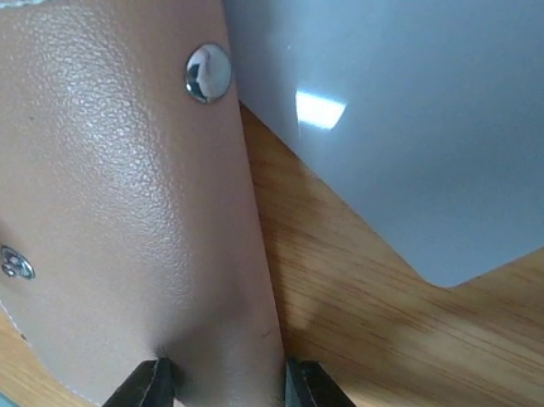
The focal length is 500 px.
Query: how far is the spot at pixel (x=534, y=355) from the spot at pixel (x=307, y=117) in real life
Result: 2 inches
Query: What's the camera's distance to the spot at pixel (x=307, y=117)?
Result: 3 inches
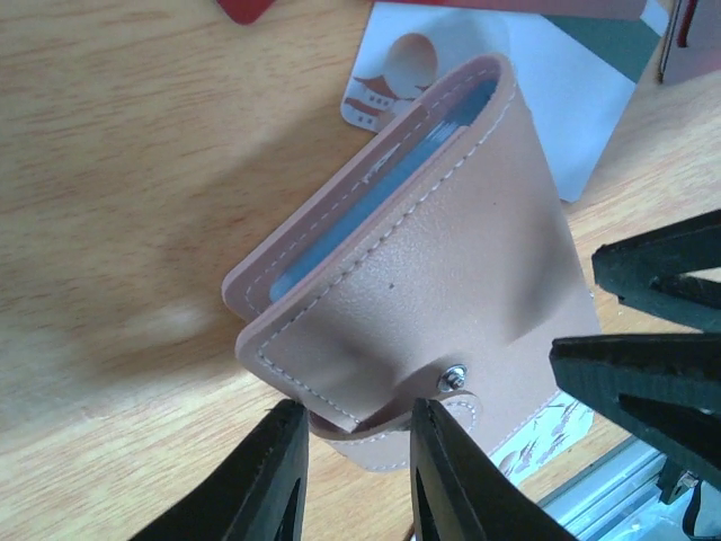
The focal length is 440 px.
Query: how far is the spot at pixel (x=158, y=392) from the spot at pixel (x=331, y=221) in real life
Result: 2 inches
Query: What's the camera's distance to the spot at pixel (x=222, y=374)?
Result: 4 inches
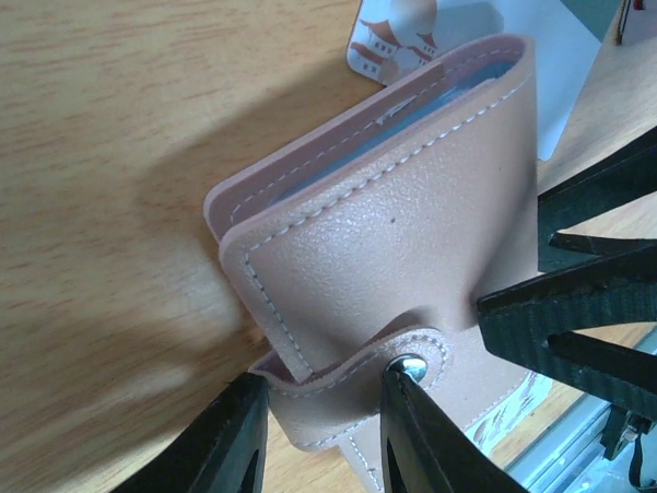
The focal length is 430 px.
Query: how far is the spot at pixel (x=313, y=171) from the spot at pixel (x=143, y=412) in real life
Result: 2 inches
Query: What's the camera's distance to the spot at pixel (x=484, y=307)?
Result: 4 inches
